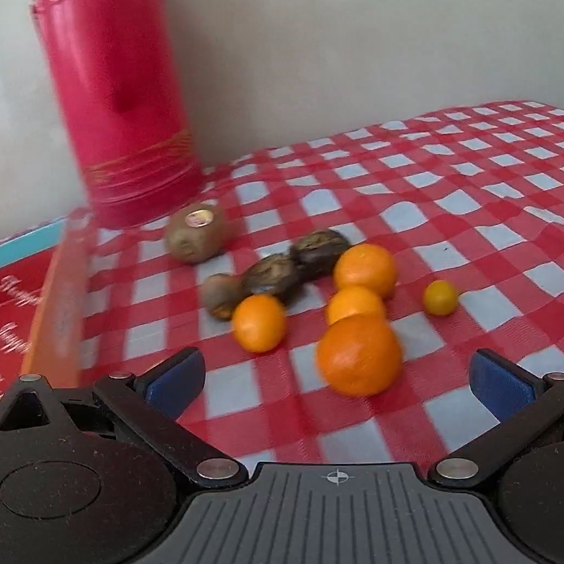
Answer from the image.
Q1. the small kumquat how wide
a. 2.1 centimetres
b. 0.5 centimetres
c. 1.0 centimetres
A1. a

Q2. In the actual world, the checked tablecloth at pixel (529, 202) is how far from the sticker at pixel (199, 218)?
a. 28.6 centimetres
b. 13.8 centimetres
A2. a

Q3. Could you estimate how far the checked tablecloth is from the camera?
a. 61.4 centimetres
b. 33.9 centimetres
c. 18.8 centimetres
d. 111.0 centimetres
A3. b

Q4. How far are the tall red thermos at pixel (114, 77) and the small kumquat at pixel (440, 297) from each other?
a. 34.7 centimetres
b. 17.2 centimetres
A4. a

